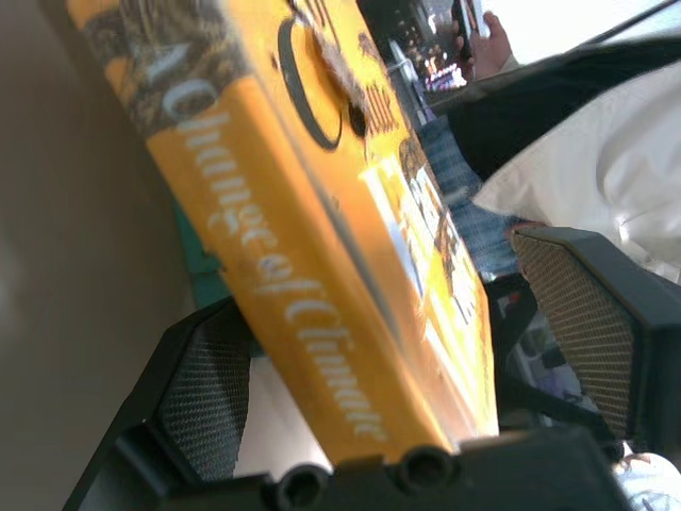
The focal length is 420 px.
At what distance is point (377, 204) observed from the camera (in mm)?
108

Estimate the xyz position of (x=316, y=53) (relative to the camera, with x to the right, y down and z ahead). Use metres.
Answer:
(-0.006, -0.052, 0.105)

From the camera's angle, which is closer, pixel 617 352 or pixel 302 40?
pixel 617 352

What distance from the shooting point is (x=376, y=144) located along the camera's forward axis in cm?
12.5

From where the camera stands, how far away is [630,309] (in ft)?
0.199

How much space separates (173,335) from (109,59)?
0.161 ft

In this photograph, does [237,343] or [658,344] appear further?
[237,343]

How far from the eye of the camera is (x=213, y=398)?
0.077 m

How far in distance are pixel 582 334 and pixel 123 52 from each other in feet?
0.308

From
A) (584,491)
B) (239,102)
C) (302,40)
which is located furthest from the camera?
(302,40)

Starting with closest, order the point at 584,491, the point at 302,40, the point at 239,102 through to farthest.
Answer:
the point at 584,491 < the point at 239,102 < the point at 302,40

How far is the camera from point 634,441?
0.064m

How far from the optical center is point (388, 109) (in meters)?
0.168

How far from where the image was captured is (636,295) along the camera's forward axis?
0.063 meters

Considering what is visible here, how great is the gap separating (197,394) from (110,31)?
2.46 inches

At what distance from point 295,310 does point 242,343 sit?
2.2 cm

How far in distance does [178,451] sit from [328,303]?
34 millimetres

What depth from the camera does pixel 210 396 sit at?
3.00 inches

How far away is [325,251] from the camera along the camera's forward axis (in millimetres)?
70

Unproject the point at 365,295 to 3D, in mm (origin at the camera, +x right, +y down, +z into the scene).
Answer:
(4, 7, 73)

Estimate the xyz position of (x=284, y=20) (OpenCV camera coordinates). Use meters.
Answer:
(-0.012, -0.052, 0.092)

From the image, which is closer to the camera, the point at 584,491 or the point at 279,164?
the point at 584,491
